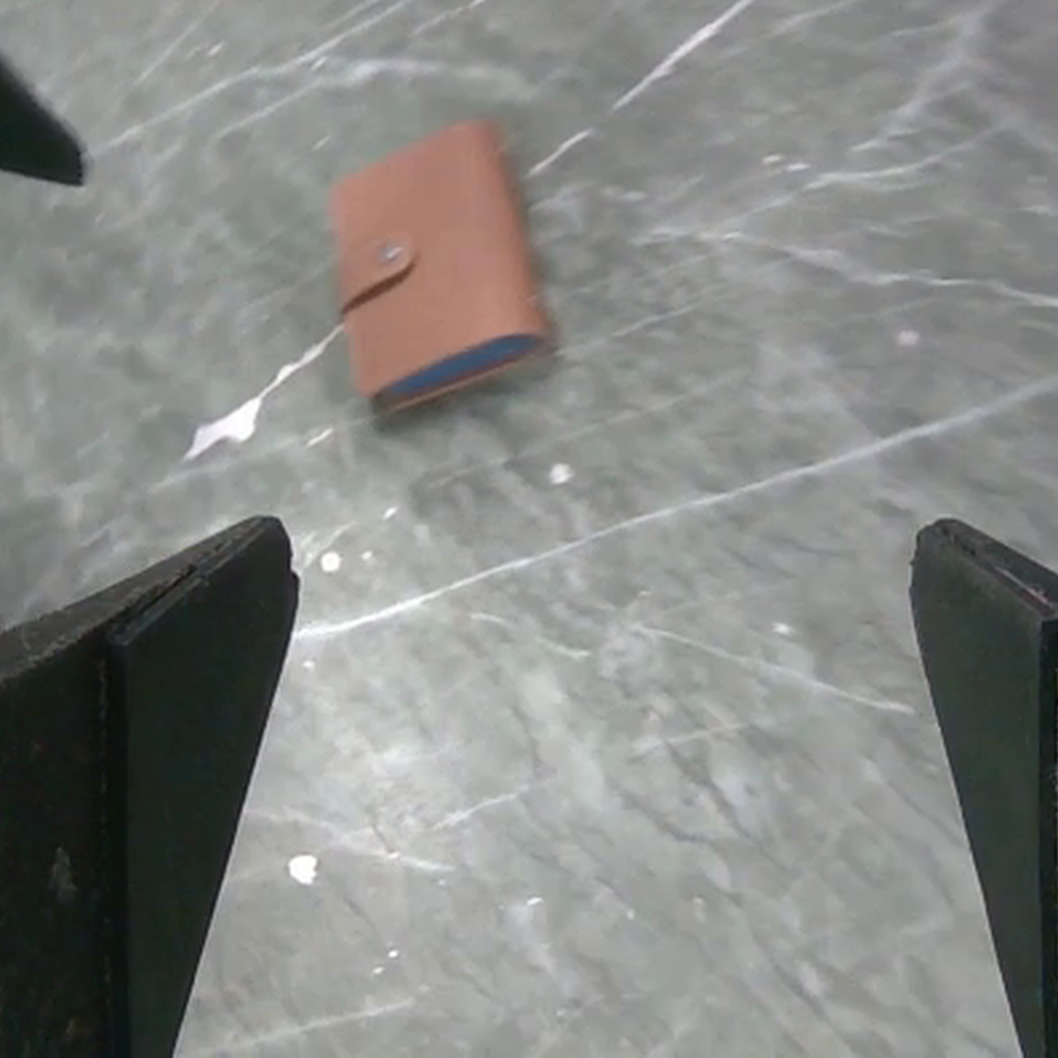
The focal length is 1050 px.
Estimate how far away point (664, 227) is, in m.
0.41
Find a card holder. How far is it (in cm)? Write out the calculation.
Pixel: (441, 297)
Edge pixels: (340, 287), (529, 242)
Size in pixels = √((529 − 340)² + (287 − 242)²) = 194 px
True size ≈ 7.7 cm
Depth = focal length × true size / size in pixels = 1050 × 7.7 / 194 = 41.7 cm
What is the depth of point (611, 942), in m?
0.32
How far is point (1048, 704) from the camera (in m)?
0.10
